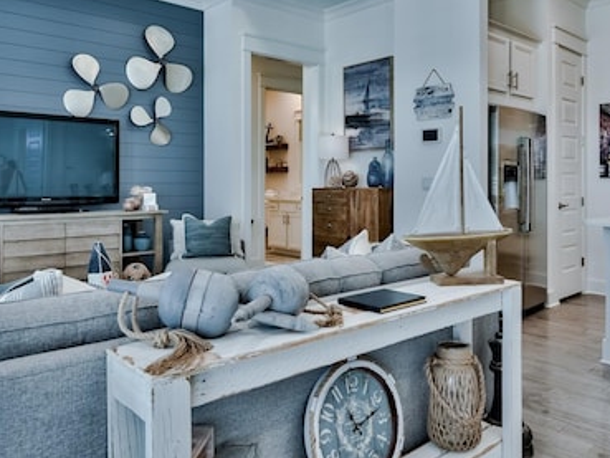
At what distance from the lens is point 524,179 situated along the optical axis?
4.39 meters

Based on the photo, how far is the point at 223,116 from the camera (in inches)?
203

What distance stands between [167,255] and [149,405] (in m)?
4.24

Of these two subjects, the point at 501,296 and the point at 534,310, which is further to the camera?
the point at 534,310

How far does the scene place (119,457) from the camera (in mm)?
1274

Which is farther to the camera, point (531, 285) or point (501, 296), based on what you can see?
point (531, 285)

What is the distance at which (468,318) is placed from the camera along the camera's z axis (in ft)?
6.22

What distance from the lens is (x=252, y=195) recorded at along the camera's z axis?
5.41m

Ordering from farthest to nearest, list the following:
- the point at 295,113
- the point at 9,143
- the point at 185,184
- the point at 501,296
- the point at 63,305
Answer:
1. the point at 295,113
2. the point at 185,184
3. the point at 9,143
4. the point at 501,296
5. the point at 63,305

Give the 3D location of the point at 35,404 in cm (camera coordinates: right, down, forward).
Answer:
(-58, 37, 118)

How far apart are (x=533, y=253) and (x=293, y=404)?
3545mm

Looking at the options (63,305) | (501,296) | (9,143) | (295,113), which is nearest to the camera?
(63,305)

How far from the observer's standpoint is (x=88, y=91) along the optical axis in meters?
4.70

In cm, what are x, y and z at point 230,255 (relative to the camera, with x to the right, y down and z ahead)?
(-68, 23, 489)

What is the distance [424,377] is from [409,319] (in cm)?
54

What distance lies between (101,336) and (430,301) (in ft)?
3.27

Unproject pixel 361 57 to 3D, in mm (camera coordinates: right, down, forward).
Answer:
(601, -1835, 5387)

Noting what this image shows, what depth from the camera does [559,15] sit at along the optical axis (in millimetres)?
4816

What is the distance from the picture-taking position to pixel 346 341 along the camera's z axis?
4.79 feet

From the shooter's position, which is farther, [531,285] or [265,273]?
[531,285]

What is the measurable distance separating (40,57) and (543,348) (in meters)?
4.64

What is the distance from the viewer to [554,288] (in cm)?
489

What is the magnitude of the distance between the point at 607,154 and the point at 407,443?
4504mm
